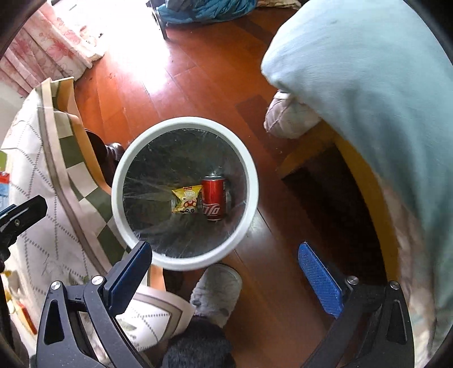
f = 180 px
How far away from the viewer does the red soda can sit?

44 centimeters.

Roughly how long would you say the red soda can is?

12 centimeters.

how wide the red soda can is?

6 centimeters.

What depth does the camera see the white-rimmed trash bin at?

34 centimeters.

